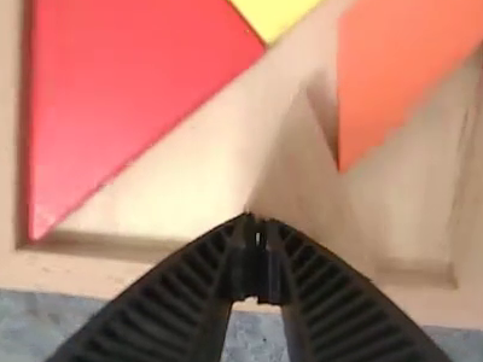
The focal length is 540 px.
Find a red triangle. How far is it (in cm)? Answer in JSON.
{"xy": [135, 36], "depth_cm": 11.6}
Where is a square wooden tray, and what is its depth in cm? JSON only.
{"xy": [420, 215], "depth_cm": 13.2}
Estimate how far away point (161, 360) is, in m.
0.08
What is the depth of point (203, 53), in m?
0.12
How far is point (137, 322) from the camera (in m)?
0.09
